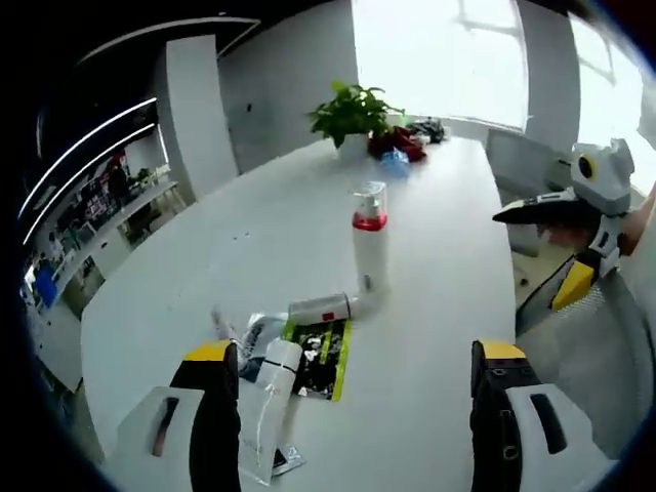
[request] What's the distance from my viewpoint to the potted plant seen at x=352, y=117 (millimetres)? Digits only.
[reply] 712
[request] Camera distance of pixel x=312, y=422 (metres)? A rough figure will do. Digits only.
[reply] 0.19
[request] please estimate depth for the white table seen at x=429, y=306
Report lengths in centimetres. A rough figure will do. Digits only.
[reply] 30
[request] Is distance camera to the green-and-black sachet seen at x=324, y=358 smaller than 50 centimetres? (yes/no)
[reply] yes
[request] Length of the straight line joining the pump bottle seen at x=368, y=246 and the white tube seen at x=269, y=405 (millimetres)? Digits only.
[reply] 224
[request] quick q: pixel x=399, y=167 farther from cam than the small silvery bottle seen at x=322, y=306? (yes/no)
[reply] yes
